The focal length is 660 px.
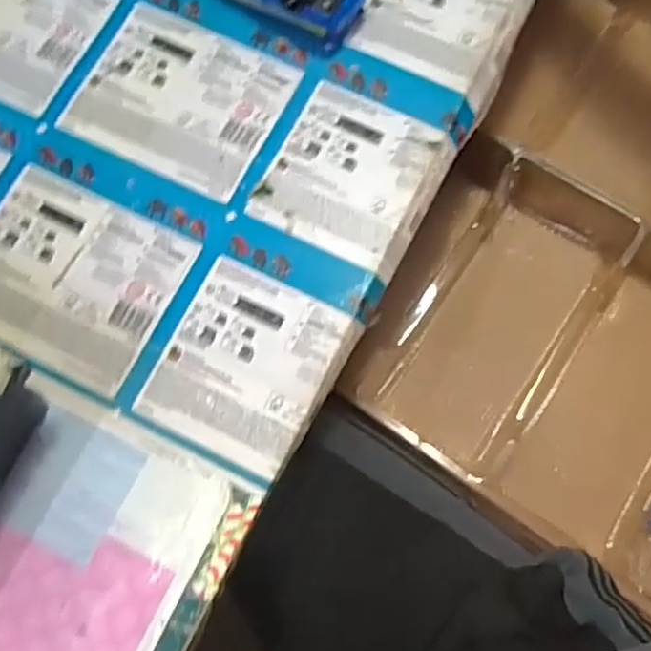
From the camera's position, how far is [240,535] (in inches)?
15.02

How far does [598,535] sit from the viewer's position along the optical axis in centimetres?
62.8

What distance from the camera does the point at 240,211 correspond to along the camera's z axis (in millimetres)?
432

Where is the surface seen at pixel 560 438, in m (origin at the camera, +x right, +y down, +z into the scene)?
(0.243, 0.117, 0.665)

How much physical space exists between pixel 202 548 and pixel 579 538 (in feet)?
1.35

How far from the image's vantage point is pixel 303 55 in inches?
18.17

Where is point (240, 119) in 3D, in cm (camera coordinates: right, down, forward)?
(-5.8, -14.1, 45.1)

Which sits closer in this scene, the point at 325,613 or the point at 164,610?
the point at 164,610

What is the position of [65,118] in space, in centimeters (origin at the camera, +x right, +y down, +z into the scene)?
(-17.8, -14.2, 45.9)

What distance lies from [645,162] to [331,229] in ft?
1.70

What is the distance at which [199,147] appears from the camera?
446 mm

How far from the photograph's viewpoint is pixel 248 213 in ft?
1.41

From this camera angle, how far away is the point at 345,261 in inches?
16.45

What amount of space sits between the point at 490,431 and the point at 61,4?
1.744 feet

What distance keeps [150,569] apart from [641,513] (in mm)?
473

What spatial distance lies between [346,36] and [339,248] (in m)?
0.16

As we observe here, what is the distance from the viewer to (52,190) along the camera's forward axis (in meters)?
0.45

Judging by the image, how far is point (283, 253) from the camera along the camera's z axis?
42.2 centimetres

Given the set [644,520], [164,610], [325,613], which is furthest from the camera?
[644,520]

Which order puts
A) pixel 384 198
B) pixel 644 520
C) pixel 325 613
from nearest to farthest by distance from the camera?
pixel 384 198
pixel 325 613
pixel 644 520

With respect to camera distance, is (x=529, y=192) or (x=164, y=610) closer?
(x=164, y=610)

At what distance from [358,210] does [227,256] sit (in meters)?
0.09
